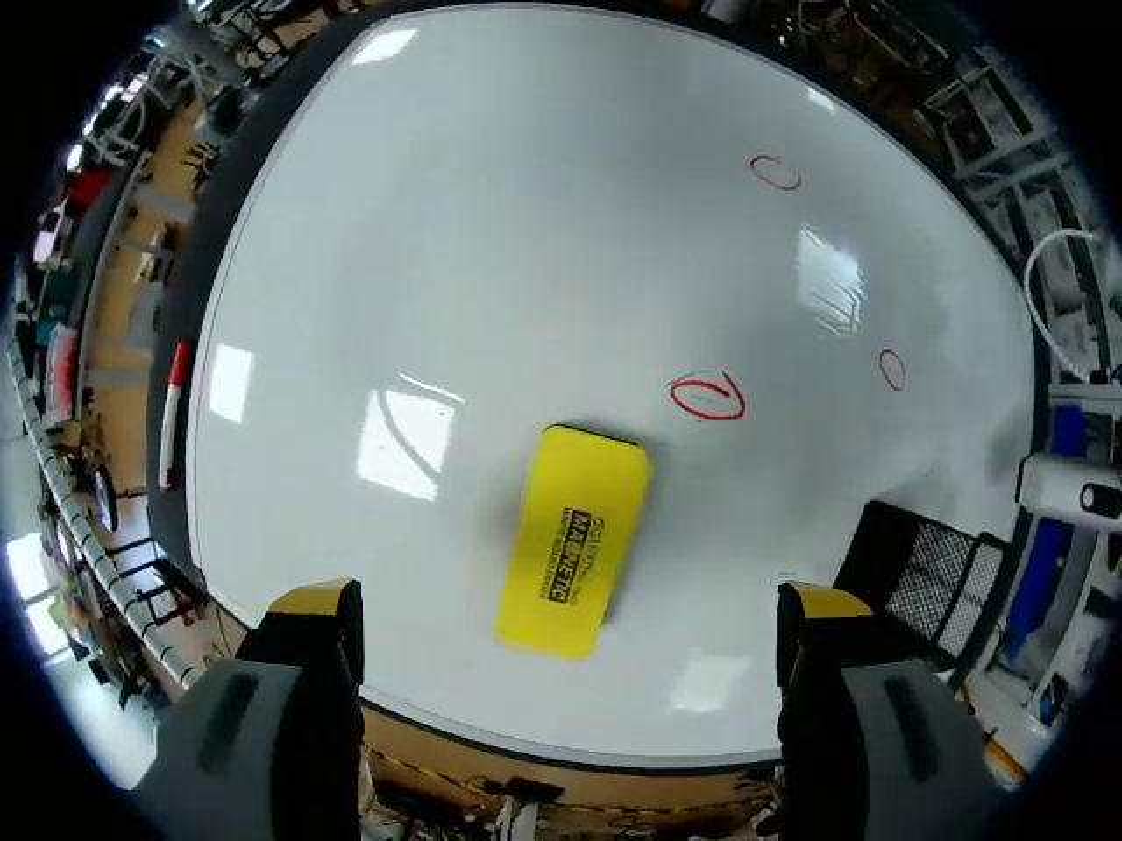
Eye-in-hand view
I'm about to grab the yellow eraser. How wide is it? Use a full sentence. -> A gripper closing on the yellow eraser needs an opening of about 4.7cm.
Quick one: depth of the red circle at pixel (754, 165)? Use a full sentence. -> Measured from the camera, the red circle at pixel (754, 165) is 16.7cm away.
